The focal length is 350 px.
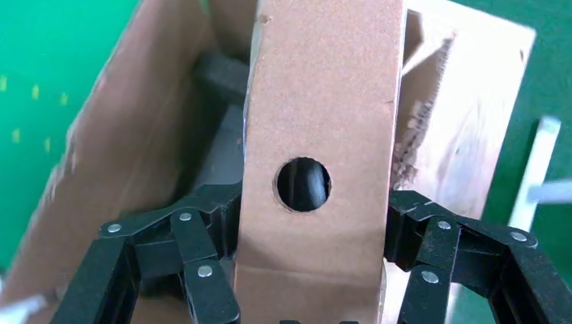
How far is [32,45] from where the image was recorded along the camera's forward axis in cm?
52.4

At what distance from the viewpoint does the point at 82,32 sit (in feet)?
1.74

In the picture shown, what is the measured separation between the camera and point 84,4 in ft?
1.75

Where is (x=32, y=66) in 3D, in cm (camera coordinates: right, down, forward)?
(-38.2, -14.5, 52.1)

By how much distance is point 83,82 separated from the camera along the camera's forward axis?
1.708 ft

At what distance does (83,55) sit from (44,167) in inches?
6.96

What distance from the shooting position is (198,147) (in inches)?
21.92

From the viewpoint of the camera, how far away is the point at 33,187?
0.51m

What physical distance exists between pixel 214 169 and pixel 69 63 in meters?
0.27

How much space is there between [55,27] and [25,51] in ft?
0.19

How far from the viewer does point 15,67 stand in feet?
1.71

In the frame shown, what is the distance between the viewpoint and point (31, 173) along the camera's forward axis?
1.669 ft

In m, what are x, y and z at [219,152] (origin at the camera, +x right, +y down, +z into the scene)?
(-0.109, -0.015, 0.578)

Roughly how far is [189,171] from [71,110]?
0.19 meters

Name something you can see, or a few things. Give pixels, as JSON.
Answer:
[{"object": "box", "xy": [324, 83]}]
